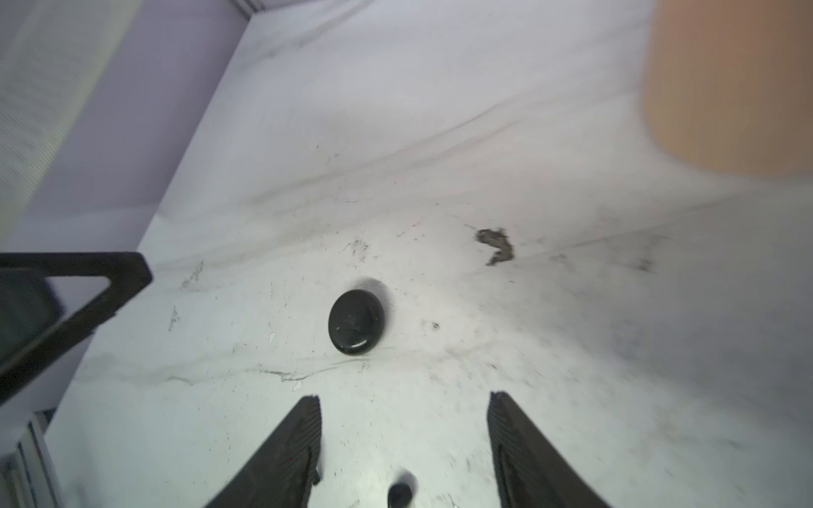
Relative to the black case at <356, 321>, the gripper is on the right.
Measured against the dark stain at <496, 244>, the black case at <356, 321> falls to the left in the image.
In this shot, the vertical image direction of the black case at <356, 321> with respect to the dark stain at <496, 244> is down.
